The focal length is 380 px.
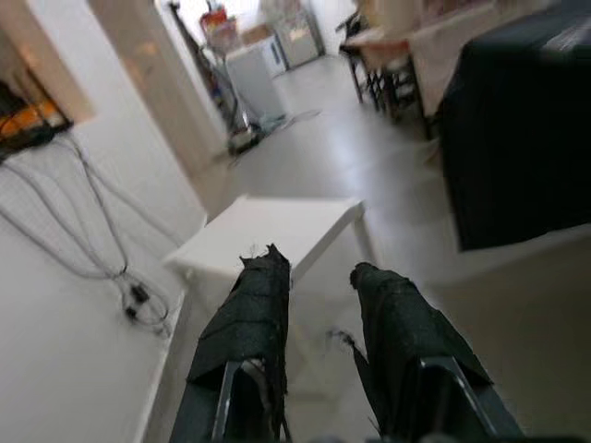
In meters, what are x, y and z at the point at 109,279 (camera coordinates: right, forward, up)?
(-0.576, 1.158, -0.164)

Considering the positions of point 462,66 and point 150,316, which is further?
point 150,316

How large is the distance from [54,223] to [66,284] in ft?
0.558

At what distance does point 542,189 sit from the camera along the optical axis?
2.738ft

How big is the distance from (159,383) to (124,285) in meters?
0.328

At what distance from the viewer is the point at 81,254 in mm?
1082

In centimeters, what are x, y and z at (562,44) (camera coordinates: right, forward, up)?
(36.0, 51.6, 24.7)

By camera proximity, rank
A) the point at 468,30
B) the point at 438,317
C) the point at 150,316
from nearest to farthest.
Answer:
the point at 438,317 → the point at 468,30 → the point at 150,316

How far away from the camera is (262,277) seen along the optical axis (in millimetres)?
83

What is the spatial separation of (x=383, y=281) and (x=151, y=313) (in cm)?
134.6

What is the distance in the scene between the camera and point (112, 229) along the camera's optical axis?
1258mm

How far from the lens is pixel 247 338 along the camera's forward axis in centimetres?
6.5

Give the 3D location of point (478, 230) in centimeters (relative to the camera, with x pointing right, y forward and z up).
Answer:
(45.1, 94.7, -1.2)

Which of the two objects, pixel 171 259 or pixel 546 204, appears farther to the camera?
pixel 171 259

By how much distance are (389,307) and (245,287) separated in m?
0.030

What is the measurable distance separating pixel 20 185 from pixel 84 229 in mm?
212

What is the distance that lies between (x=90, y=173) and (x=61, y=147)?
0.121 meters

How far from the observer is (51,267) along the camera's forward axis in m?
0.962

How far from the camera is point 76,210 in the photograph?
112.4cm

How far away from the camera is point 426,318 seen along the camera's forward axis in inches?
2.80

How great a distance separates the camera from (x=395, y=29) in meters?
1.129

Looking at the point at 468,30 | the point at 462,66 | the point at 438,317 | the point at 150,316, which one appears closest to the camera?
the point at 438,317
